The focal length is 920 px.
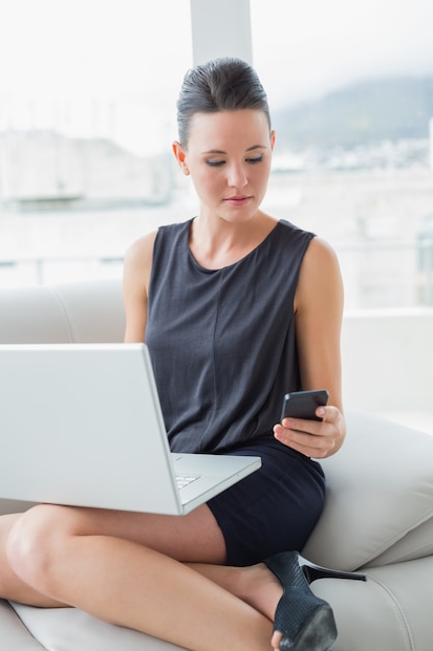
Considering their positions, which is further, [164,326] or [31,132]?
[31,132]

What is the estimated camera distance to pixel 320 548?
184 cm

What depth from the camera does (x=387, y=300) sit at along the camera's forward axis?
413 centimetres

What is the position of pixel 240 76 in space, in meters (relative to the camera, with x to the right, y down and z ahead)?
(0.05, -0.51, 1.87)

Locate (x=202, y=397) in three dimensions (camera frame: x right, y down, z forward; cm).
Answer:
(-3, 15, 190)

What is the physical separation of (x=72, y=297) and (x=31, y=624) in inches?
36.4

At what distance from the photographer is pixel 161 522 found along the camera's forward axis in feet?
5.40

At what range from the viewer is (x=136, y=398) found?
1323 mm

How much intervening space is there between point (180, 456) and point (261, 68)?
1.88 metres

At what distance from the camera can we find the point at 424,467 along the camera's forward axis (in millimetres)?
1885

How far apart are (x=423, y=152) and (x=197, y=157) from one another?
1954 mm

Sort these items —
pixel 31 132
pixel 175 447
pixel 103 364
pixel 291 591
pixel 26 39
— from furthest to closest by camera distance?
pixel 31 132
pixel 26 39
pixel 175 447
pixel 291 591
pixel 103 364

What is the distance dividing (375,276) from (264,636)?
2797mm

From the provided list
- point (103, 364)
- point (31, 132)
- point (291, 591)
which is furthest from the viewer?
point (31, 132)

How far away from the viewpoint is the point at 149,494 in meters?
1.40

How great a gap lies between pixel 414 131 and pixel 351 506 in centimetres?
209

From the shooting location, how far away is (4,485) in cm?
157

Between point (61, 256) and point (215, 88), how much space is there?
2739 millimetres

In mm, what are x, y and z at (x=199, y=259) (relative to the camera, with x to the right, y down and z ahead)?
(-37, -145, 2033)

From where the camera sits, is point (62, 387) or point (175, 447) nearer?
point (62, 387)

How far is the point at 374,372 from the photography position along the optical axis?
157 inches

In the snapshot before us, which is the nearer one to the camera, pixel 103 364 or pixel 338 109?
pixel 103 364

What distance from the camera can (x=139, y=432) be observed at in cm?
135
